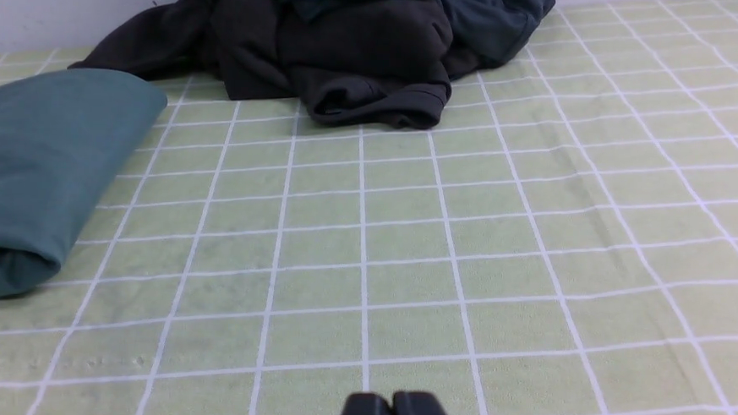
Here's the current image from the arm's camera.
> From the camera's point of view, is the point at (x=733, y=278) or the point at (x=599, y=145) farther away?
The point at (x=599, y=145)
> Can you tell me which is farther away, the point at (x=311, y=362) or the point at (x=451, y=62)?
The point at (x=451, y=62)
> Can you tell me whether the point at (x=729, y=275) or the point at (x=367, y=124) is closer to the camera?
The point at (x=729, y=275)
